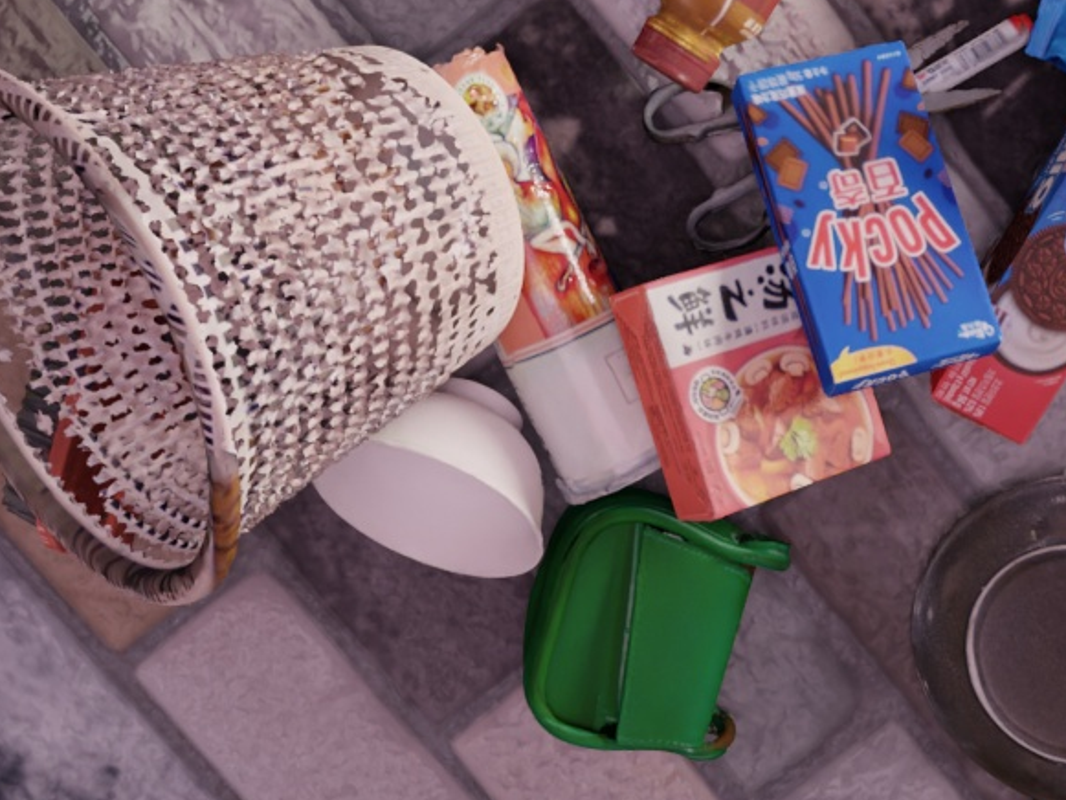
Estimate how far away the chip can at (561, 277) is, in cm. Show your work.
Edge pixels: (480, 47), (599, 498)
Real size across the view: about 22.5 cm
Size in the image = sqrt((599 - 480)^2 + (498 - 47)^2) = 466 px
Focal length: about 1680 px
Distance from the camera = focal length * real size / size in the image = 1680 * 22.5 / 466 = 81.1 cm
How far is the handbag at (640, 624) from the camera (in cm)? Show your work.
Edge pixels: (662, 496), (581, 747)
Real size across the view: about 13.3 cm
Size in the image = sqrt((662 - 581)^2 + (747 - 496)^2) = 264 px
Distance from the camera = focal length * real size / size in the image = 1680 * 13.3 / 264 = 84.6 cm
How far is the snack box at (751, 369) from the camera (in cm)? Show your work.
Edge pixels: (712, 263), (790, 492)
Real size across the view: about 11.6 cm
Size in the image = sqrt((790 - 712)^2 + (492 - 263)^2) = 242 px
Distance from the camera = focal length * real size / size in the image = 1680 * 11.6 / 242 = 80.5 cm
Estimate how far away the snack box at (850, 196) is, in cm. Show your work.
Edge pixels: (815, 57), (915, 375)
Real size across the view: about 15.6 cm
Size in the image = sqrt((915 - 815)^2 + (375 - 57)^2) = 333 px
Distance from the camera = focal length * real size / size in the image = 1680 * 15.6 / 333 = 78.7 cm
